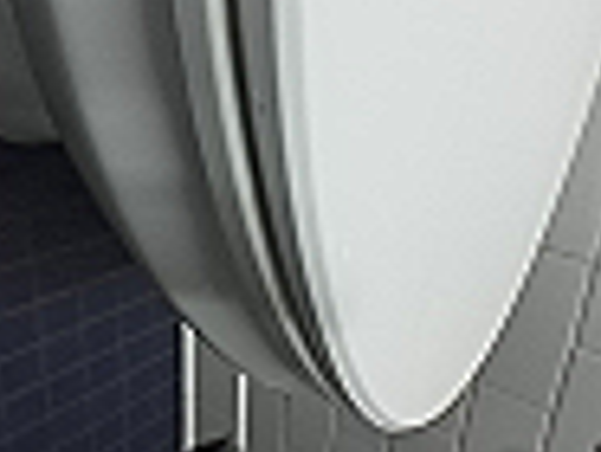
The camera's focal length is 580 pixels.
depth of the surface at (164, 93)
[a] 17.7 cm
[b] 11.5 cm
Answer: a
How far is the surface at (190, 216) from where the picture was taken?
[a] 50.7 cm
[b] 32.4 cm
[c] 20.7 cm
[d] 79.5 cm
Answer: c
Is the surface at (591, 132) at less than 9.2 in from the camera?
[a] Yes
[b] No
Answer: b
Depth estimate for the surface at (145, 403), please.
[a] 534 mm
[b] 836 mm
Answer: b
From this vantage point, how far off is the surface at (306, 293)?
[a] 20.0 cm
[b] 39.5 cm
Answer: a
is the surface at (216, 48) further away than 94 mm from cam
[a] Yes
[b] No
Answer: a
